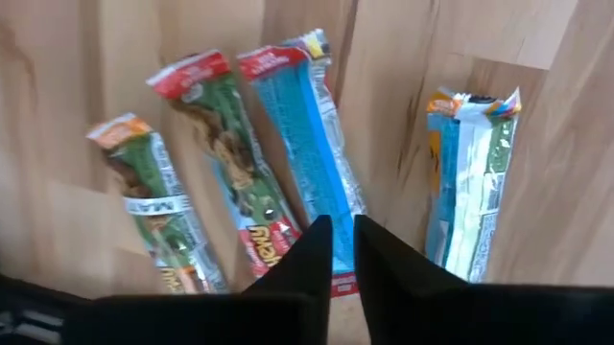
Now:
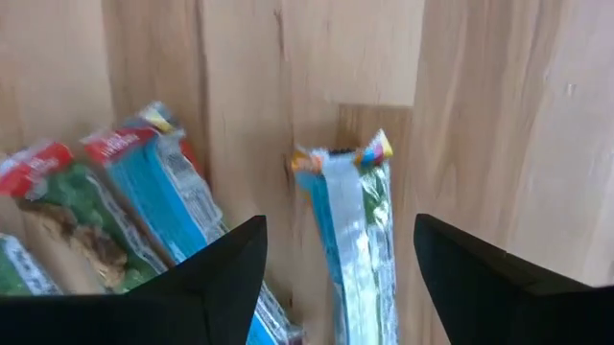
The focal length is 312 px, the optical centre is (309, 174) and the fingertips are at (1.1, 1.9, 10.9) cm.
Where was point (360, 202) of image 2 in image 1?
[486, 149]
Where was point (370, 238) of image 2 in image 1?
[485, 183]
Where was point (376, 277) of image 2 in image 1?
[481, 223]
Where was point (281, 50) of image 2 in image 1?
[431, 3]
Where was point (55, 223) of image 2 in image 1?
[204, 125]
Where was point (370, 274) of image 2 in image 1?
[477, 219]
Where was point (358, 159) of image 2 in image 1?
[490, 110]
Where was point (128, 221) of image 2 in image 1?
[254, 137]
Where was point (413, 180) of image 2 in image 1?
[529, 139]
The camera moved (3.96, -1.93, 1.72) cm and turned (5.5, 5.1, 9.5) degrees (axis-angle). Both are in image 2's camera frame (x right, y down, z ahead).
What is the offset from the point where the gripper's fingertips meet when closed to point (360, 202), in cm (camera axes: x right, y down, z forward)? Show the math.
In image 1: (486, 149)
Lens distortion: small
With the camera's turn undone = (486, 149) rotated by (-5.5, -5.1, -9.5) degrees = (446, 154)
Parallax in x = 446 - 360 = 86 px
Pixels from centre = 446 - 309 = 137 px
Depth = (focal length * move right - pixels from centre * move ahead) / parallax = (312 * 3.96 - 137 * 1.72) / 86 = (1235.52 - 235.64) / 86 = 999.88 / 86 = 11.6 cm
Right of the camera = (x - centre x) * depth / focal length = (360 - 309) * 11.6 / 312 = 1.9 cm
Down from the camera = (y - centre y) * depth / focal length = (202 - 174) * 11.6 / 312 = 1.0 cm
Offset = (right, down, depth) - fingertips = (1.9, 1.0, 11.6) - (1.1, 1.9, 10.9) = (0.8, -0.9, 0.7) cm
Would closing now pinch that exact spot? maybe
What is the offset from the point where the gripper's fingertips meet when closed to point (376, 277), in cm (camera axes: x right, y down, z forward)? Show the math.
In image 1: (481, 223)
Lens distortion: small
With the camera's turn undone = (481, 223) rotated by (-5.5, -5.1, -9.5) degrees = (457, 225)
Parallax in x = 457 - 376 = 81 px
Pixels from centre = 457 - 309 = 148 px
Depth = (focal length * move right - pixels from centre * move ahead) / parallax = (312 * 3.96 - 148 * 1.72) / 81 = (1235.52 - 254.56) / 81 = 980.96 / 81 = 12.1 cm
Right of the camera = (x - centre x) * depth / focal length = (376 - 309) * 12.1 / 312 = 2.6 cm
Down from the camera = (y - centre y) * depth / focal length = (277 - 174) * 12.1 / 312 = 4.0 cm
Offset = (right, down, depth) - fingertips = (2.6, 4.0, 12.1) - (1.1, 1.9, 10.9) = (1.5, 2.1, 1.2) cm
Would closing now pinch that exact spot? no
